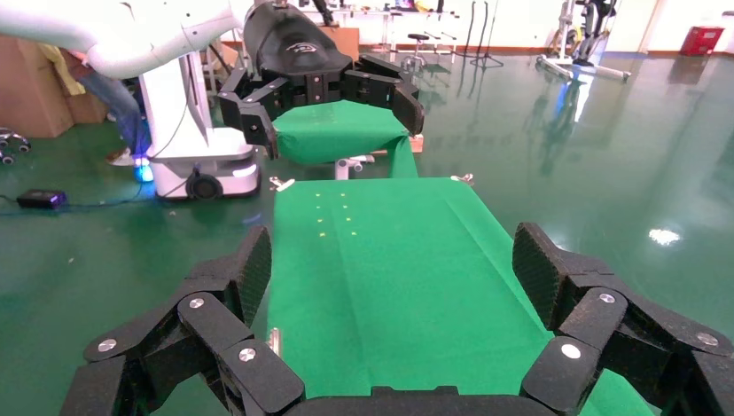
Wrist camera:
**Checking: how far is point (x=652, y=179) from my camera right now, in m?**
about 2.283 meters

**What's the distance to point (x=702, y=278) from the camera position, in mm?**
about 1599 millimeters

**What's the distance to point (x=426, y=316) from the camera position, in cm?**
about 70.9 centimeters

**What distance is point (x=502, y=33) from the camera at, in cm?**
about 472.4 centimeters

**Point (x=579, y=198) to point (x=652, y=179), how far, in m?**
about 0.577 meters

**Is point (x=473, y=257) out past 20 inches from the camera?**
yes

